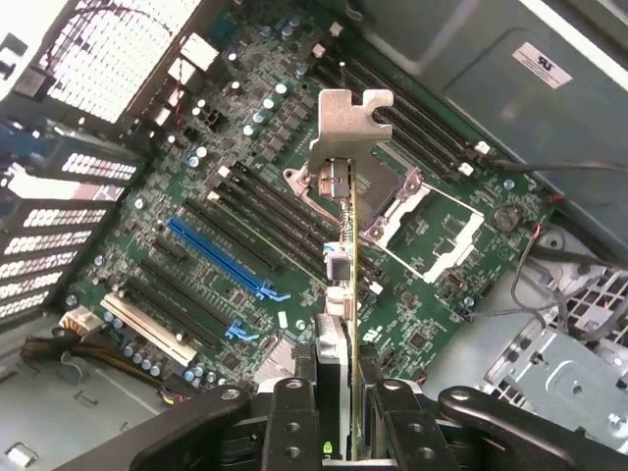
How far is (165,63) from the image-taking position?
0.272 meters

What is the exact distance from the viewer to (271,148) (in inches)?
12.10

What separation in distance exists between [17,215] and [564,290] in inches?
16.04

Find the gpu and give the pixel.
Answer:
[348, 226]

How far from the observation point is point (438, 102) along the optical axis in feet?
1.003

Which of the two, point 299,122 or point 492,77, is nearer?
point 492,77

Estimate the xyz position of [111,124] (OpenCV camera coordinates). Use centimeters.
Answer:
(-14.2, -8.2, 26.9)

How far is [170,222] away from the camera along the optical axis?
0.305m

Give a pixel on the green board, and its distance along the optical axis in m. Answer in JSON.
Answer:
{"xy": [147, 230], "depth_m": 0.315}

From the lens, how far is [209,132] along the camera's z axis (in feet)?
1.009

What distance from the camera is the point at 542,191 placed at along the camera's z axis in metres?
0.308

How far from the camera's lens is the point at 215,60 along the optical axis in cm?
27.9

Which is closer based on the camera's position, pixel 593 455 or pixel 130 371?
pixel 593 455

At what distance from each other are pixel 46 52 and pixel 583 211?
0.366 meters

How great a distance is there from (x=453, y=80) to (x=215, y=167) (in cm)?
19.0

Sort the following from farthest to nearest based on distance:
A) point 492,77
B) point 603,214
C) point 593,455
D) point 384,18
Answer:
point 603,214 > point 384,18 > point 492,77 > point 593,455

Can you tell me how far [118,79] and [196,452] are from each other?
0.236m

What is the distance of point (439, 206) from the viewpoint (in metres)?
0.314

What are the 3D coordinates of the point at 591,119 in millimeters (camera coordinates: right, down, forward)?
(151, -66, 207)
